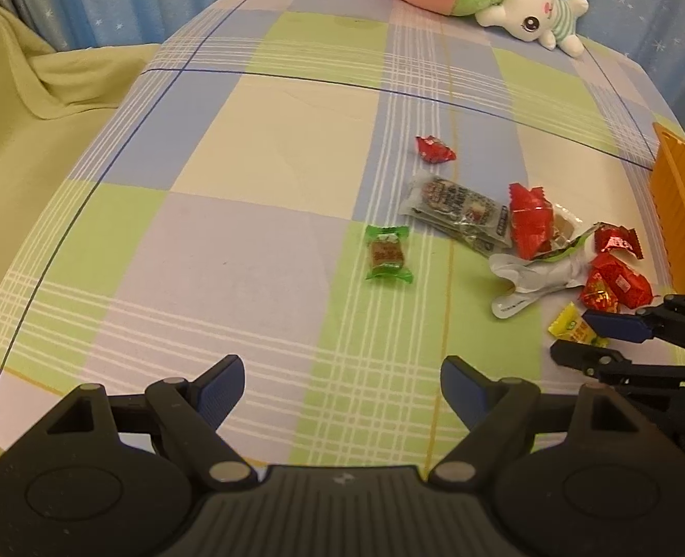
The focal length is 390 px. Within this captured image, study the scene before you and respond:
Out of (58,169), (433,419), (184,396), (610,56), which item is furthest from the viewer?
(58,169)

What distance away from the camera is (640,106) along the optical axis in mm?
428

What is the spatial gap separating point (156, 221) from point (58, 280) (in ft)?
0.306

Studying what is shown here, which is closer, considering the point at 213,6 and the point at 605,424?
the point at 605,424

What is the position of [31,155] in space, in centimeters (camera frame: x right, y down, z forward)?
(-82.5, -31.8, 73.8)

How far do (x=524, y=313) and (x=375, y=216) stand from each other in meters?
0.129

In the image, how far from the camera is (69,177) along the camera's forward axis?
28.5 cm

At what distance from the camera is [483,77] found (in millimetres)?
392

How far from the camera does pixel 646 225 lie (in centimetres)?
30.5

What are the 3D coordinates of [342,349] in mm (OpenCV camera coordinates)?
(0, 43, 232)

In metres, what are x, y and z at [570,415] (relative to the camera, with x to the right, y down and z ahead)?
(0.059, 0.036, 0.083)

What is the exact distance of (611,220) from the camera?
0.303 metres

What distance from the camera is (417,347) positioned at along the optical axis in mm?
235

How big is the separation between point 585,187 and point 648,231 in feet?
0.285

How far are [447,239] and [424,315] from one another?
65 mm

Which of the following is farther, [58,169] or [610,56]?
[58,169]

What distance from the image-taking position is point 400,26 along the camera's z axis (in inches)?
17.40

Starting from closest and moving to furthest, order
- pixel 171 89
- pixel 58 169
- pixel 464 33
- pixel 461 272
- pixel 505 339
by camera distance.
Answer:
pixel 505 339 → pixel 461 272 → pixel 171 89 → pixel 464 33 → pixel 58 169

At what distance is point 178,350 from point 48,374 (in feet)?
0.343

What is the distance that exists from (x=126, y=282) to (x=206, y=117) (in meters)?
0.178

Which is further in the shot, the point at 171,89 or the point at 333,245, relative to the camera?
the point at 171,89

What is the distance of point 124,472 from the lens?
0.055 m

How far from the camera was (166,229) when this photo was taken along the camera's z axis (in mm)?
265
